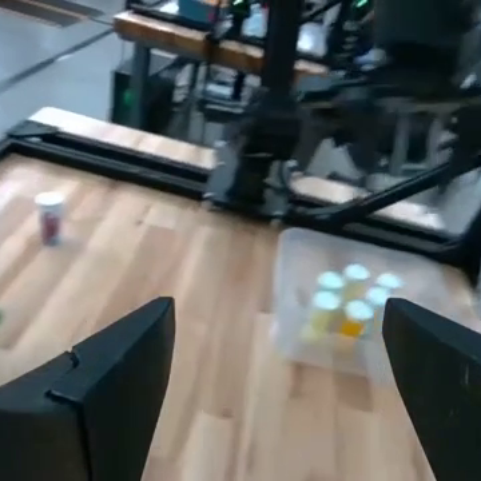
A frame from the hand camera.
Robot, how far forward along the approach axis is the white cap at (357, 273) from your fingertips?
36.9 centimeters along the approach axis.

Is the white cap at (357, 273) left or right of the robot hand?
Right, no doubt.

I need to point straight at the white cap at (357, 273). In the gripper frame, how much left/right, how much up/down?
Move 11.6 centimeters right and 15.0 centimeters down.

